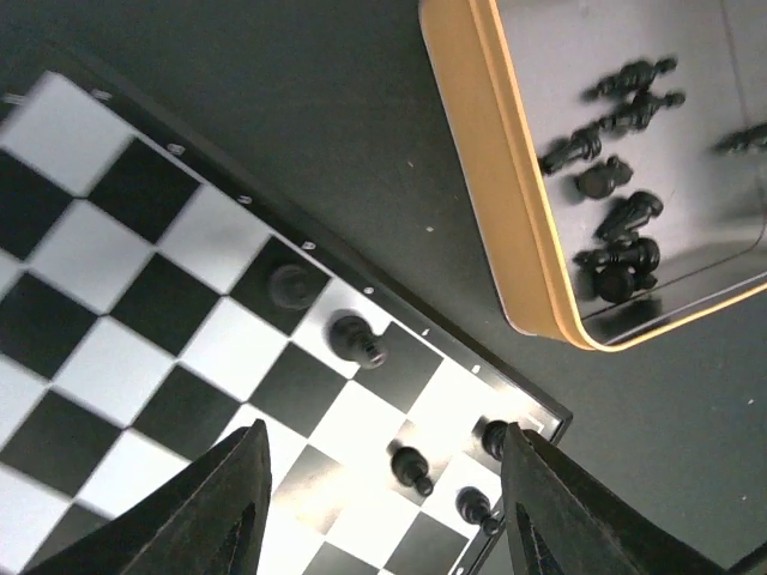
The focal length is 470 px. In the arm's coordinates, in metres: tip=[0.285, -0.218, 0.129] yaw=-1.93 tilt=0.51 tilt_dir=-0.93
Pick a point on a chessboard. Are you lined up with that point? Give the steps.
Chessboard: pixel (150, 340)
Where the gripper would land: (316, 364)
Offset right in the image ≈ -0.063 m
Offset up in the image ≈ 0.012 m
Image right, in the arm's axes = (cos(yaw), sin(yaw)) = (cos(-1.93), sin(-1.93)) = (-0.352, -0.936)
Image up, in the arm's axes = (-sin(yaw), cos(yaw)) = (0.936, -0.352)
Move = offset right × image right + offset up × image up = -0.063 × (-0.352, -0.936) + 0.012 × (0.936, -0.352) = (0.033, 0.055) m
New position = tip + move = (0.285, -0.218) + (0.033, 0.055) = (0.318, -0.163) m
Length of the move = √(0.033² + 0.055²) = 0.064 m
Lined up (within 0.02 m)? 0.064 ≥ 0.02, so no
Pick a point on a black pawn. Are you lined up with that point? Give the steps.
Black pawn: pixel (409, 464)
Where the gripper would land: (316, 364)
Offset right in the image ≈ 0.040 m
Offset up in the image ≈ -0.045 m
Image right, in the arm's axes = (cos(yaw), sin(yaw)) = (cos(-1.93), sin(-1.93)) = (-0.352, -0.936)
Image up, in the arm's axes = (-sin(yaw), cos(yaw)) = (0.936, -0.352)
Move = offset right × image right + offset up × image up = 0.040 × (-0.352, -0.936) + (-0.045) × (0.936, -0.352) = (-0.056, -0.022) m
New position = tip + move = (0.285, -0.218) + (-0.056, -0.022) = (0.229, -0.240) m
Length of the move = √((-0.056)² + (-0.022)²) = 0.060 m
Lined up (within 0.02 m)? 0.060 ≥ 0.02, so no
